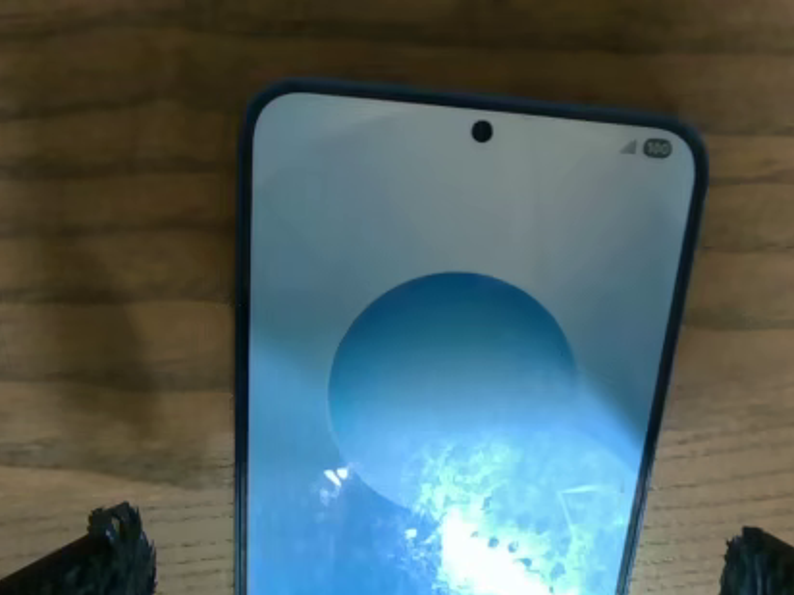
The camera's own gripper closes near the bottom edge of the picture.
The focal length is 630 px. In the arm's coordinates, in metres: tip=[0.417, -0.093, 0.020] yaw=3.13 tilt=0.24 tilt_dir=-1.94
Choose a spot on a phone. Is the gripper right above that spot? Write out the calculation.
Phone: pixel (467, 224)
Spot straight below the gripper: (421, 503)
Error right in the picture: about 0.006 m
Error up in the picture: about 0.051 m
Picture right, in the arm's axes = (cos(yaw), sin(yaw)) = (cos(3.13), sin(3.13)) = (-1.000, 0.012)
Picture up, in the arm's axes = (-sin(yaw), cos(yaw)) = (-0.012, -1.000)
Move = error right * picture right + error up * picture up = 0.006 * (-1.000, 0.012) + 0.051 * (-0.012, -1.000) = (-0.007, -0.051) m
New position = tip + move = (0.417, -0.093) + (-0.007, -0.051) = (0.410, -0.144) m
Length of the move = sqrt((-0.007)^2 + (-0.051)^2) = 0.051 m
Lined up (within 0.02 m)? 0.051 >= 0.02, so no
